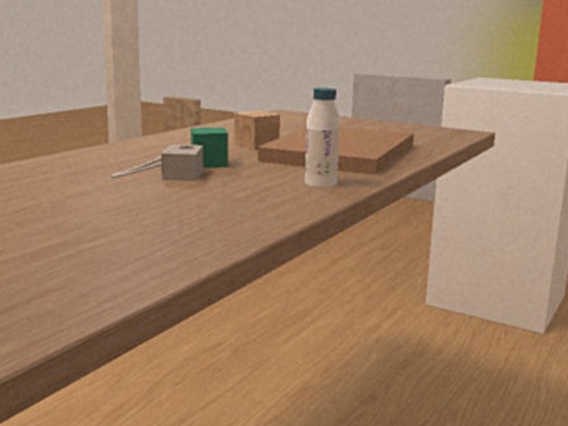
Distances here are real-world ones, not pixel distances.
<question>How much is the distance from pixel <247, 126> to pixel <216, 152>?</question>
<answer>16 cm</answer>
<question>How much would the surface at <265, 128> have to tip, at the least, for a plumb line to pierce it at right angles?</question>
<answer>90°</answer>
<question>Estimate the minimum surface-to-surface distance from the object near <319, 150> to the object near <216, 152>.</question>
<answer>13 cm</answer>
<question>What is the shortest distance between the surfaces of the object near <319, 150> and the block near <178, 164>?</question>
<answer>15 cm</answer>
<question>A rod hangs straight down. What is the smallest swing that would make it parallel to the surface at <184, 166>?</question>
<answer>0°</answer>
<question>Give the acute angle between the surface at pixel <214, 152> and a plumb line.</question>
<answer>0°</answer>
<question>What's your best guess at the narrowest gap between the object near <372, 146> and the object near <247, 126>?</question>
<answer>2 cm</answer>
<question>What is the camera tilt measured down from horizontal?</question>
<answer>16°</answer>
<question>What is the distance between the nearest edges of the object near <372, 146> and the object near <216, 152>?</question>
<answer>5 cm</answer>
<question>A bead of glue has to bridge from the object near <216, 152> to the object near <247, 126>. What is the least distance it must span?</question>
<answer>10 cm</answer>
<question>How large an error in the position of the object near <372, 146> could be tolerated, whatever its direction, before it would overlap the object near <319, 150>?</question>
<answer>6 cm</answer>
